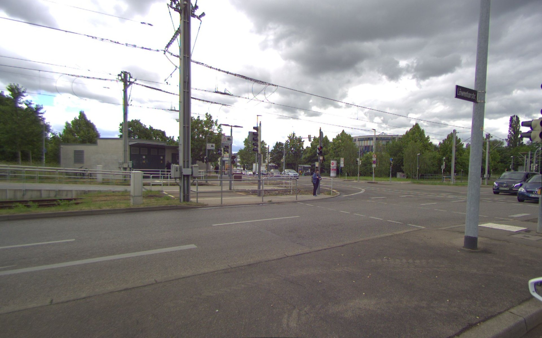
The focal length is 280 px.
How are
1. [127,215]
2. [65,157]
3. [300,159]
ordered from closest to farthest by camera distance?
[127,215] → [65,157] → [300,159]

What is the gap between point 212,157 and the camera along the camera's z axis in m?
32.3

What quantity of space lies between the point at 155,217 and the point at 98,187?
8821 millimetres

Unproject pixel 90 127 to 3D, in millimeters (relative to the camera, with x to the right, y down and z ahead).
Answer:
(-27071, -6272, 41296)

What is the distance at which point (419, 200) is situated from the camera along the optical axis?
1379 centimetres

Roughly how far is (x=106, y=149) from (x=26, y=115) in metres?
10.1

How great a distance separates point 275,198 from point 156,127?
5269 cm

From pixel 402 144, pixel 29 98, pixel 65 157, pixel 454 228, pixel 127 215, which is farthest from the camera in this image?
pixel 402 144

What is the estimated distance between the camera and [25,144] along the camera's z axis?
86.7 feet

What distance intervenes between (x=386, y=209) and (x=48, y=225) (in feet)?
34.3

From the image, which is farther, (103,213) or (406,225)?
(103,213)

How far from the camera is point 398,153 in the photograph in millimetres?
68703

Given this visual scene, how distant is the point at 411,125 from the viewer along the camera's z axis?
6753 cm

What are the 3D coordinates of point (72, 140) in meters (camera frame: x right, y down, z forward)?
(-25.08, -3.68, 34.80)

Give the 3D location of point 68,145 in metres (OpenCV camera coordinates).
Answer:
(-21.04, -2.56, 28.55)

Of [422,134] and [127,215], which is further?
[422,134]

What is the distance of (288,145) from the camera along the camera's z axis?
76.6 m

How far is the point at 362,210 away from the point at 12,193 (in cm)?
1531

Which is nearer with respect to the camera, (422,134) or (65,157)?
(65,157)

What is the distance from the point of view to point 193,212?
8.90 metres

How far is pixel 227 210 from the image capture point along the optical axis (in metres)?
9.44

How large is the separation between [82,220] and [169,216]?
2.15 metres

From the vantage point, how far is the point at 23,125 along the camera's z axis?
79.8ft
